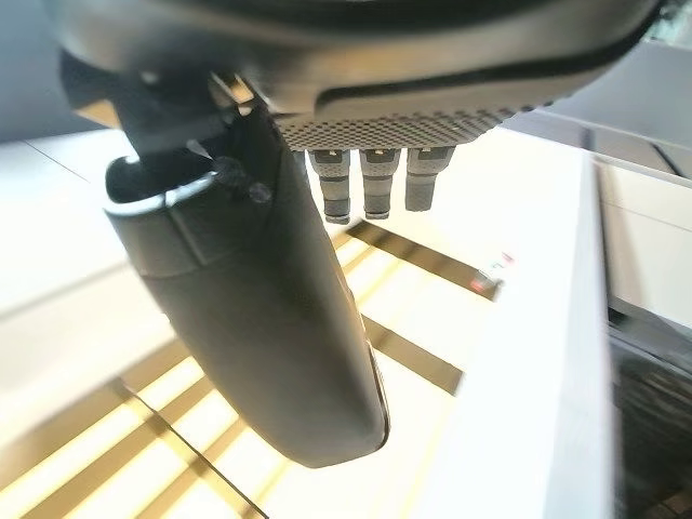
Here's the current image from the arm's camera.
(1) How far off is point (389, 136) from whoever took this picture? (in inches) Number only.
Solution: 3.1
(2) Depth reading at point (269, 75)? (in inches) Number only.
Solution: 2.0
(3) Find the distance between point (268, 288) and the camera. (in inches) Number only.
Solution: 2.4
